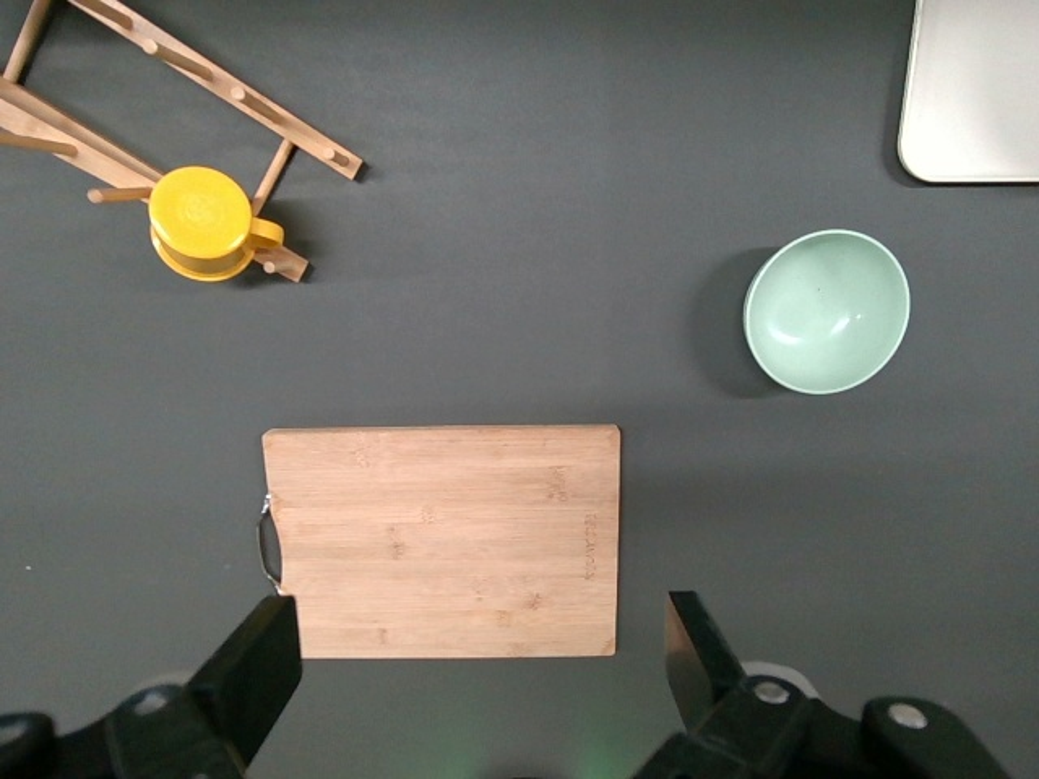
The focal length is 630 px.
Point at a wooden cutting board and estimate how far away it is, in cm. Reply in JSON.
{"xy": [439, 542], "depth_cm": 60.3}
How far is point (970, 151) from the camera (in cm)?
53.0
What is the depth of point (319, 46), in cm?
51.6
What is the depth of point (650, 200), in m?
0.544
